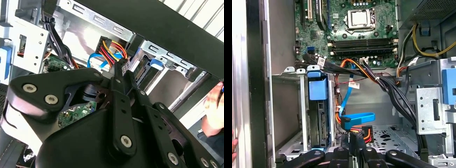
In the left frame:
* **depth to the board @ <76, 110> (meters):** 0.414
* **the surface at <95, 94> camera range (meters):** 0.116
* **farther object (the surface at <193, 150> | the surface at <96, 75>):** surface at <96, 75>
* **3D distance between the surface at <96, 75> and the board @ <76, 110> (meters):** 0.323
